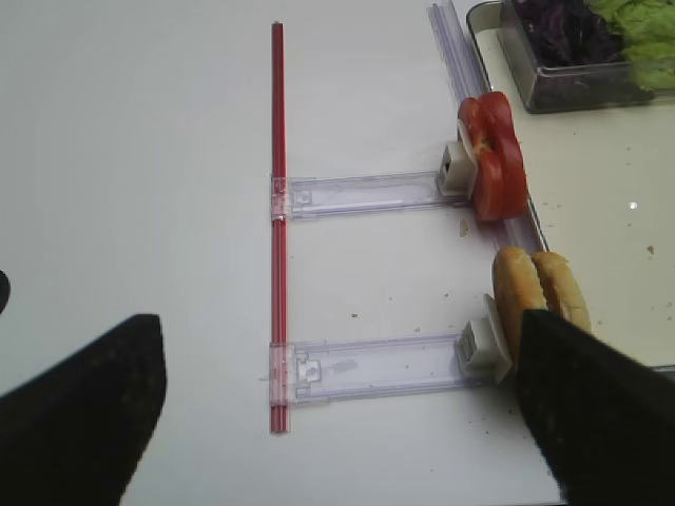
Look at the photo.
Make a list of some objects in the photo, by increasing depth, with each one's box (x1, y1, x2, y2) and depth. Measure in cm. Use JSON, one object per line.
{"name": "bread bun", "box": [532, 252, 591, 332], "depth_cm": 26.0}
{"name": "bread bun", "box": [493, 247, 547, 362], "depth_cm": 26.2}
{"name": "red rod", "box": [271, 22, 289, 433], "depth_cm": 31.5}
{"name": "clear plastic rail", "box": [270, 334, 495, 405], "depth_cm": 33.1}
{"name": "red tomato", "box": [471, 150, 504, 220], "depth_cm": 34.8}
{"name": "red tomato", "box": [478, 92, 527, 219], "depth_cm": 35.5}
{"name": "white plastic block", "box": [439, 141, 475, 195], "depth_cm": 37.5}
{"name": "metal tray", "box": [466, 2, 675, 367], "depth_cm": 40.4}
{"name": "clear plastic rail", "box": [271, 171, 468, 219], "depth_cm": 40.8}
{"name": "purple lettuce", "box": [514, 0, 624, 67], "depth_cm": 47.3}
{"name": "clear plastic rail", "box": [428, 1, 488, 106], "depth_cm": 47.5}

